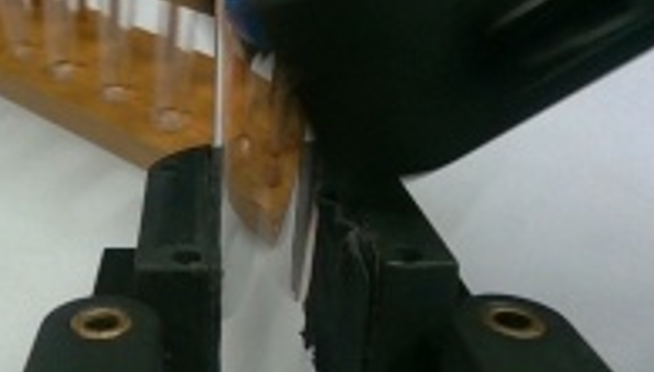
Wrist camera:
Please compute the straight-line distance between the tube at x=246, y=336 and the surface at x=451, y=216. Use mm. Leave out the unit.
205
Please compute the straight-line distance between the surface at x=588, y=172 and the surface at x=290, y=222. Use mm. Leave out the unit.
257
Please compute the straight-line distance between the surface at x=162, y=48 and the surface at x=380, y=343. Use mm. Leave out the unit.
245
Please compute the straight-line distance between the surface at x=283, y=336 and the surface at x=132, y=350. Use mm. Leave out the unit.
29
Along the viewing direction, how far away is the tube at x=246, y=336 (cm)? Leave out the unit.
8.8
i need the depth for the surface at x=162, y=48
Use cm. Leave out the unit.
29.9
